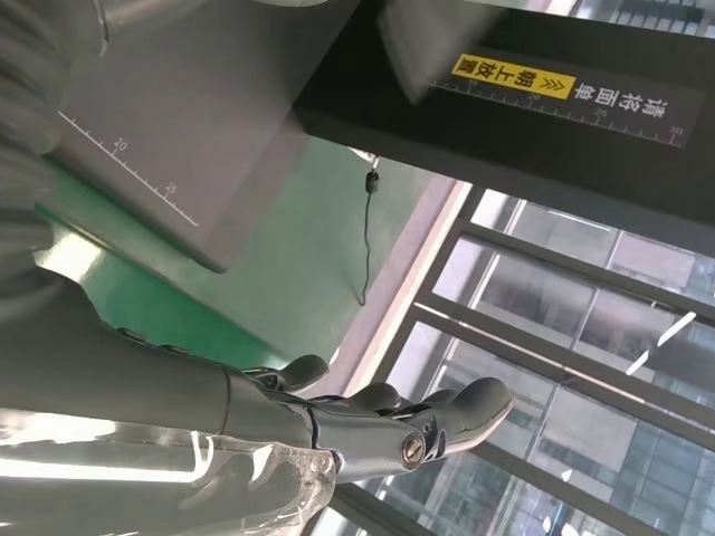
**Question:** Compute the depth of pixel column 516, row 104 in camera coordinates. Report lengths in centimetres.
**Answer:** 35.5 cm.

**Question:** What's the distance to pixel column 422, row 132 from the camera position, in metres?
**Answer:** 0.368 m.

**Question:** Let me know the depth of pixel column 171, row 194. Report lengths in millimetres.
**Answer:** 341 mm.

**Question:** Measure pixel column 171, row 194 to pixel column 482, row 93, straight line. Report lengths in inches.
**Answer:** 9.5 in.

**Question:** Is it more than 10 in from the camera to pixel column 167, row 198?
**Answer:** Yes.

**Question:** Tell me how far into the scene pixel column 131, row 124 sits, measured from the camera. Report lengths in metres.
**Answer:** 0.299 m.

